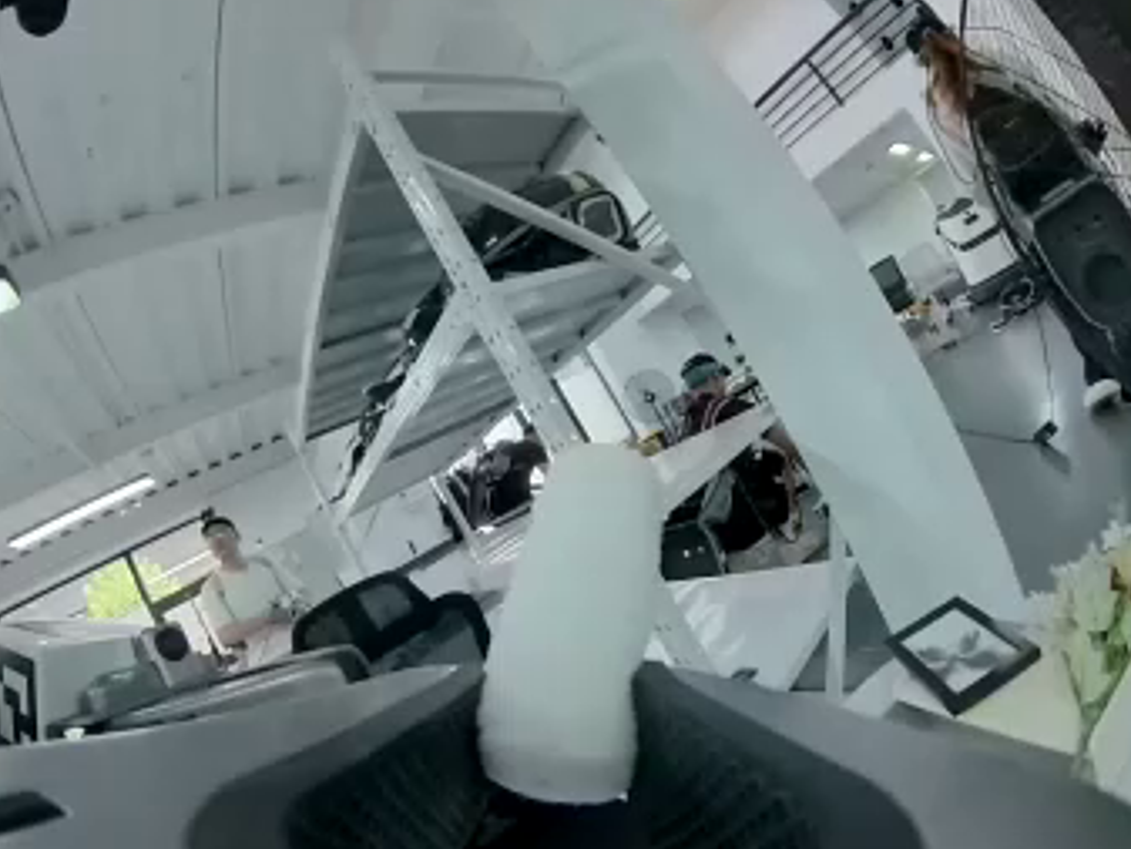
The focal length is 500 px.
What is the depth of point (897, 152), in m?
4.62
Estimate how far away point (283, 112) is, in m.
1.69
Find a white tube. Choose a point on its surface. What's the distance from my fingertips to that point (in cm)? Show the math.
Where the fingertips would meet: pixel (541, 655), depth ≈ 10.7 cm
White tube: pixel (572, 575), depth ≈ 10.9 cm
Ahead = object depth − fingertip depth = 10.9 − 10.7 = 0.2 cm
Right of the fingertips ≈ 0.7 cm
Down from the fingertips ≈ -1.8 cm
Total distance = √(ahead² + right² + down²) = √(0.2² + 0.7² + (-1.8)²) = 1.9 cm
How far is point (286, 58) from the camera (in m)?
1.47
